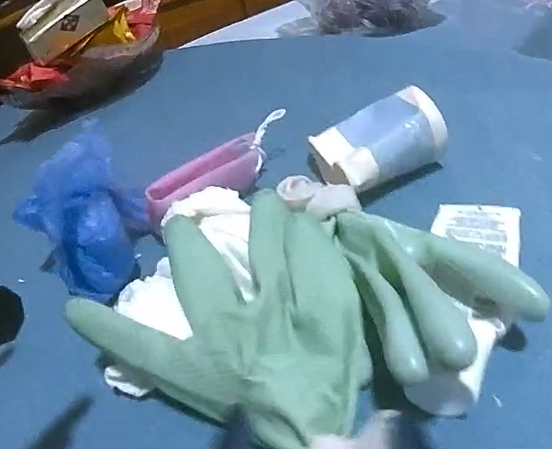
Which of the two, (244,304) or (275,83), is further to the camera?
(275,83)

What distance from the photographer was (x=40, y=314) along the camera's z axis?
0.260 metres

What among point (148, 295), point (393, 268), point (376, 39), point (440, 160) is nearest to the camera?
point (393, 268)

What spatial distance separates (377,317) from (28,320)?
21.5 centimetres

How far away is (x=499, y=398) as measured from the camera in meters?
0.153

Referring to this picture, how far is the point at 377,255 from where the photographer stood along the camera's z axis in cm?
18.1

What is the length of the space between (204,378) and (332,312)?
0.051 metres

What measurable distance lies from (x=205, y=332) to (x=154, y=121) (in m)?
0.365

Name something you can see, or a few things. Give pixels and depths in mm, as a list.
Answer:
- green gloves (290, 323): 166 mm

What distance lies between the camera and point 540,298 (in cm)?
15.9

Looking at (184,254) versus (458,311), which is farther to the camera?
(184,254)

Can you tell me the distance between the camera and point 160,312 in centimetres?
18.2

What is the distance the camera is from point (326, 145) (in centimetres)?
29.8

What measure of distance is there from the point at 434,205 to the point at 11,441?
0.261 m

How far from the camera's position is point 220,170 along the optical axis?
28.6 cm

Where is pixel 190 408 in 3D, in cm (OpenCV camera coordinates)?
(-3.7, 7.5, 18.3)

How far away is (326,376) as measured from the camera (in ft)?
0.494

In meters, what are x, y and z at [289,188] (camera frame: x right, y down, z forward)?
(0.007, -0.019, 0.247)
